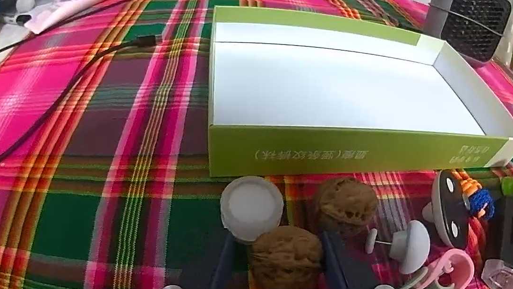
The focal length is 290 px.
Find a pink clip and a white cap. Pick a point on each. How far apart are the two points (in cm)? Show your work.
Pink clip: at (456, 262), depth ≈ 12.2 cm
White cap: at (252, 203), depth ≈ 12.5 cm
Gap in the image plane ≈ 10.8 cm
Depth gap = 12.5 - 12.2 = 0.3 cm
Distance = sqrt(gap in the image plane^2 + depth gap^2) = sqrt(10.8^2 + 0.3^2) = 10.8 cm
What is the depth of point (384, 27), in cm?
24.3
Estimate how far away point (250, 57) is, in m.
0.22
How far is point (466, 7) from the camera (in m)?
0.26
